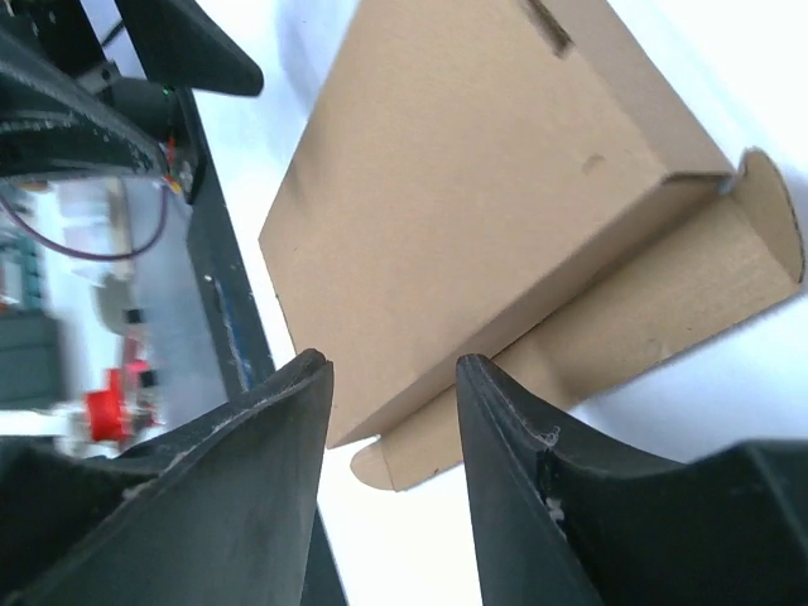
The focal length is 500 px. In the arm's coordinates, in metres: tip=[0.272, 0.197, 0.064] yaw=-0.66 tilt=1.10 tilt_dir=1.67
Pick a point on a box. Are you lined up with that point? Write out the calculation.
Box: at (495, 148)
Spot straight below the gripper: (448, 349)
Gap right in the image ≈ 0.018 m
Gap up in the image ≈ 0.061 m
Image right, in the arm's axes = (cos(yaw), sin(yaw)) = (cos(-0.66), sin(-0.66)) = (0.790, -0.613)
Image up, in the arm's axes = (-sin(yaw), cos(yaw)) = (0.613, 0.790)
Move = gap right · image right + gap up · image up = 0.018 · (0.790, -0.613) + 0.061 · (0.613, 0.790) = (0.052, 0.037) m
New position = tip + move = (0.272, 0.197) + (0.052, 0.037) = (0.324, 0.234) m
Distance to move = √(0.052² + 0.037²) = 0.064 m
Lined up (within 0.02 m)? 0.064 ≥ 0.02, so no
